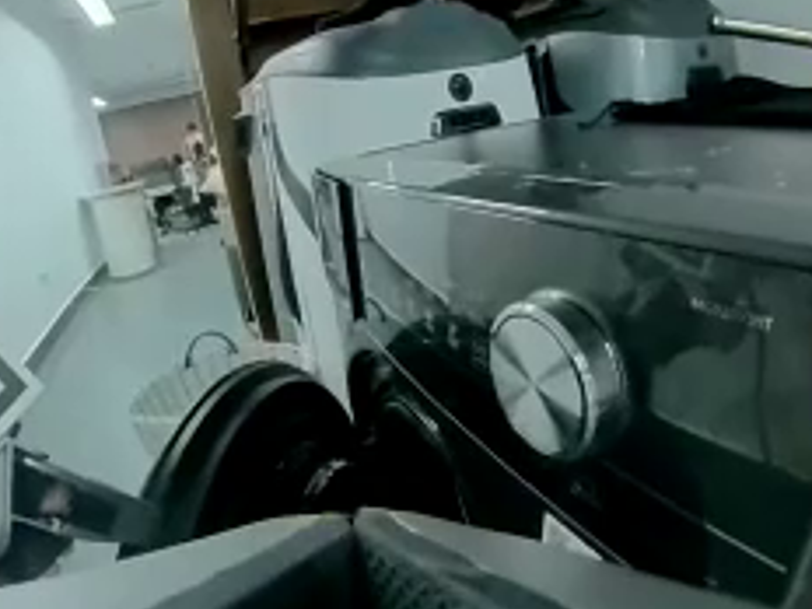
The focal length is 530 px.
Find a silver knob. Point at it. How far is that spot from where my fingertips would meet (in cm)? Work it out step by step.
Where the fingertips would meet: pixel (328, 500), depth ≈ 10.7 cm
Silver knob: pixel (558, 369), depth ≈ 18.4 cm
Forward = object depth - fingertip depth = 18.4 - 10.7 = 7.7 cm
Right of the fingertips ≈ 7.9 cm
Down from the fingertips ≈ -1.0 cm
Straight-line distance = sqrt(forward^2 + right^2 + down^2) = sqrt(7.7^2 + 7.9^2 + (-1.0)^2) = 11.1 cm
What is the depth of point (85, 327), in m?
2.909
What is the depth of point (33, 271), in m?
2.709
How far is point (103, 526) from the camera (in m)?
0.252
